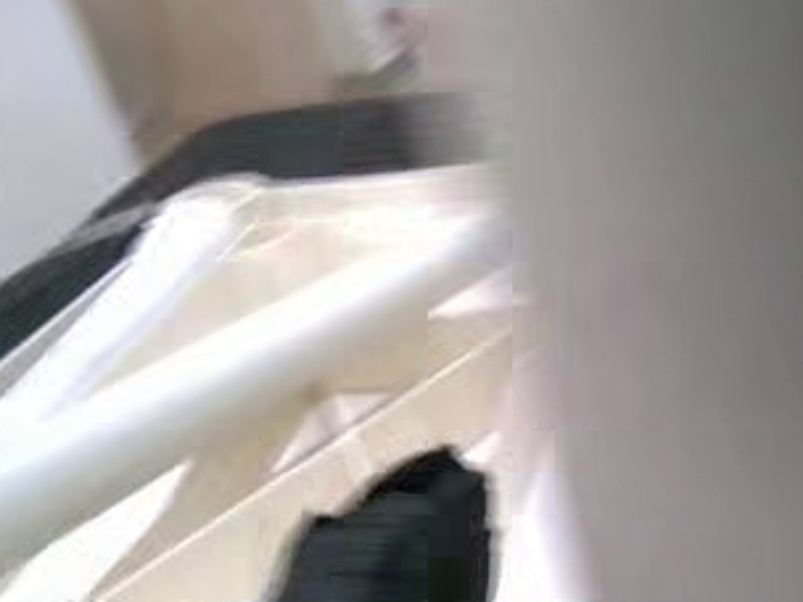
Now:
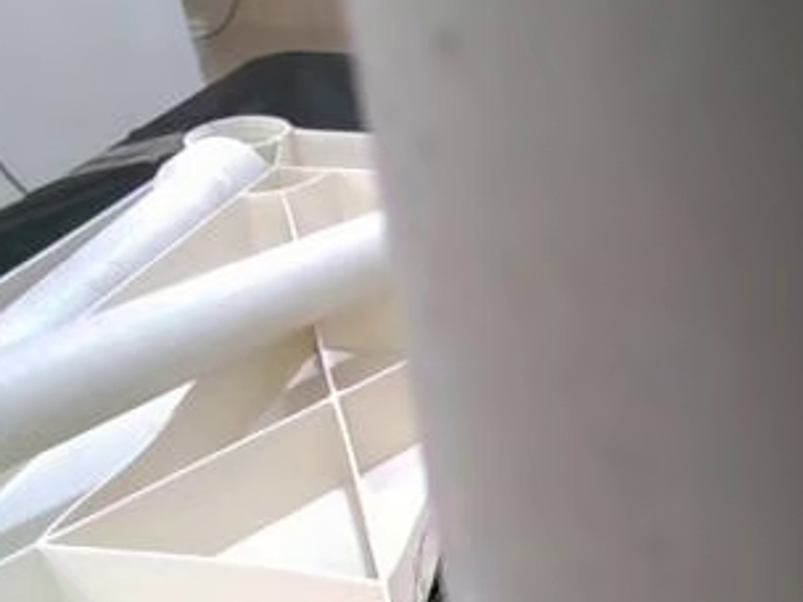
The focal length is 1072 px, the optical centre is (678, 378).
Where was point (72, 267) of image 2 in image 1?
[73, 341]
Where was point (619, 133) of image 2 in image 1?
out of view
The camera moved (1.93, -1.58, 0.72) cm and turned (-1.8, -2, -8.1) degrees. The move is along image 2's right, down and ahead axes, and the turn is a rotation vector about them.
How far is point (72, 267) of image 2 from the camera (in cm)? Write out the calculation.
Same point in image 1: (73, 341)
Lens distortion: small
With the camera's turn undone = (73, 341) rotated by (1.8, 2, 8.1) degrees = (133, 227)
Parallax in x = 133 - 72 = 61 px
Pixels from centre = 133 - 678 = -545 px
Depth = (focal length · move right - pixels from centre · move ahead) / parallax = (1072 · 1.93 - (-545) · 0.72) / 61 = (2068.96 - (-392.4)) / 61 = 2461.36 / 61 = 40.4 cm
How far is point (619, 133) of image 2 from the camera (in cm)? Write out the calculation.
Same point in image 1: out of view, so can't triangulate
Estimated depth ≈ 4.6 cm
